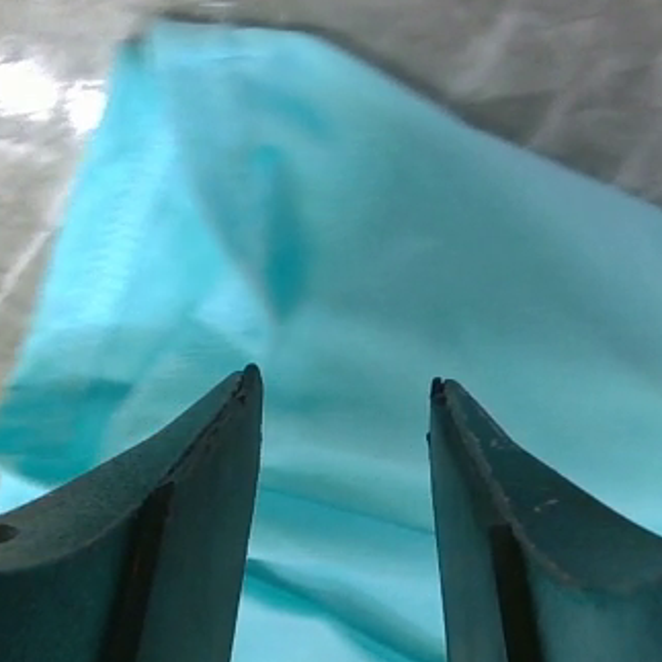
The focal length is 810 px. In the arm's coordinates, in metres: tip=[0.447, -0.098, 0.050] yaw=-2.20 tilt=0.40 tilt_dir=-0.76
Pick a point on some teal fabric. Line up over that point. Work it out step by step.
Teal fabric: pixel (281, 212)
Going straight down, the gripper lands at: (343, 326)
Error right in the picture ≈ -0.012 m
Error up in the picture ≈ 0.025 m
Picture right, in the arm's axes = (cos(yaw), sin(yaw)) = (cos(-2.20), sin(-2.20)) = (-0.589, -0.808)
Picture up, in the arm's axes = (-sin(yaw), cos(yaw)) = (0.808, -0.589)
Move = error right × picture right + error up × picture up = -0.012 × (-0.589, -0.808) + 0.025 × (0.808, -0.589) = (0.027, -0.005) m
New position = tip + move = (0.447, -0.098) + (0.027, -0.005) = (0.474, -0.103) m
Distance to move = √(0.027² + (-0.005)²) = 0.027 m
Lined up before the move (within 0.02 m)? 0.027 ≥ 0.02, so no
